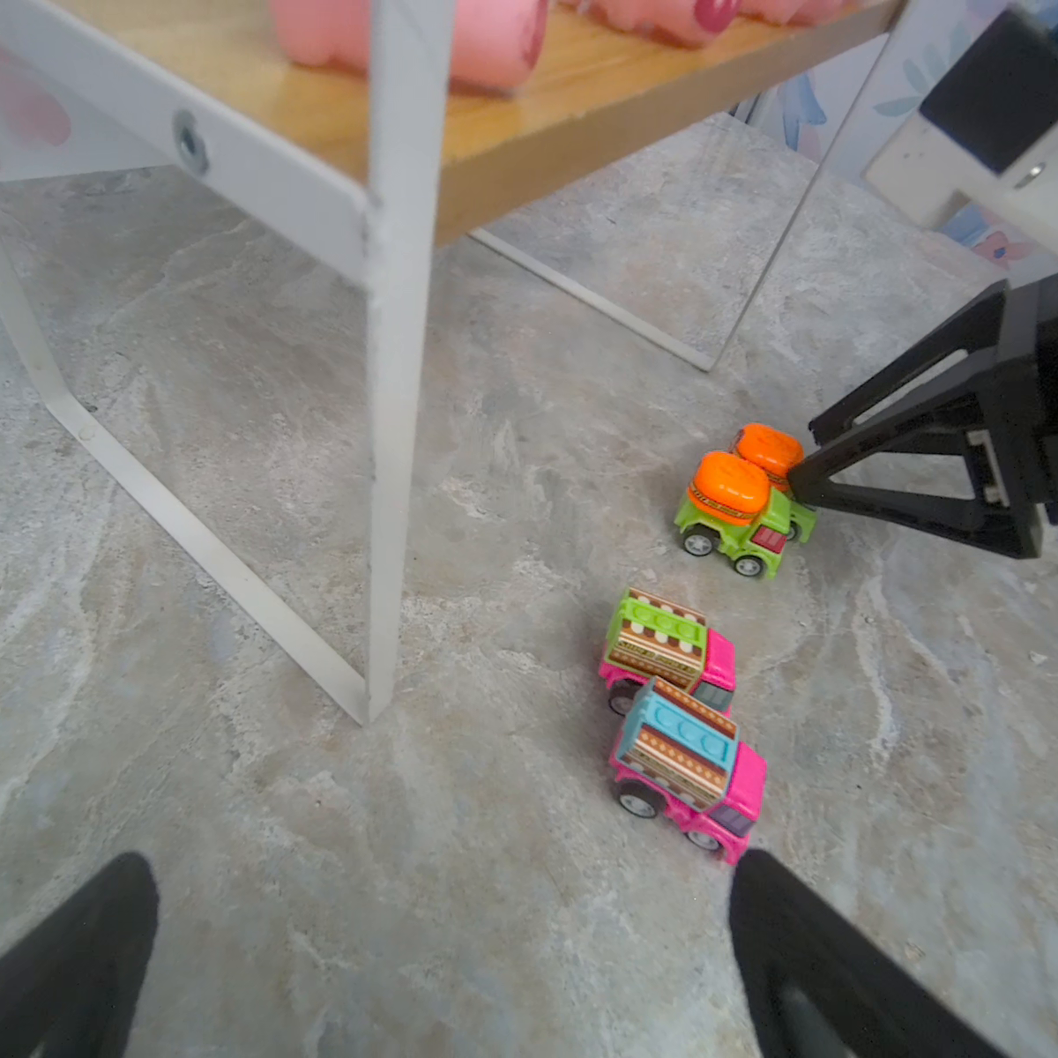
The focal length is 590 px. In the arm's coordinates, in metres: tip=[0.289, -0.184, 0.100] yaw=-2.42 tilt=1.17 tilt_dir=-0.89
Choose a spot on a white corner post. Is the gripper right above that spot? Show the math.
White corner post: at (395, 112)
Where the gripper would land: (405, 965)
Error right in the picture ≈ -0.013 m
Error up in the picture ≈ 0.057 m
Picture right, in the arm's axes = (cos(yaw), sin(yaw)) = (cos(-2.42), sin(-2.42)) = (-0.751, -0.661)
Picture up, in the arm's axes = (-sin(yaw), cos(yaw)) = (0.661, -0.751)
Move = error right * picture right + error up * picture up = -0.013 * (-0.751, -0.661) + 0.057 * (0.661, -0.751) = (0.047, -0.034) m
Target = tip + move = (0.289, -0.184) + (0.047, -0.034) = (0.336, -0.218) m
Length of the move = sqrt(0.047^2 + (-0.034)^2) = 0.058 m
Lined up (within 0.02 m)? 0.058 >= 0.02, so no
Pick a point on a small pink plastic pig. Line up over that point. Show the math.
Small pink plastic pig: at (500, 49)
Where the gripper would land: (405, 965)
Error right in the picture ≈ 0.001 m
Error up in the picture ≈ 0.091 m
Picture right, in the arm's axes = (cos(yaw), sin(yaw)) = (cos(-2.42), sin(-2.42)) = (-0.751, -0.661)
Picture up, in the arm's axes = (-sin(yaw), cos(yaw)) = (0.661, -0.751)
Move = error right * picture right + error up * picture up = 0.001 * (-0.751, -0.661) + 0.091 * (0.661, -0.751) = (0.059, -0.069) m
Target = tip + move = (0.289, -0.184) + (0.059, -0.069) = (0.348, -0.253) m
Length of the move = sqrt(0.059^2 + (-0.069)^2) = 0.091 m
Already lined up (within 0.02 m)? 0.091 >= 0.02, so no
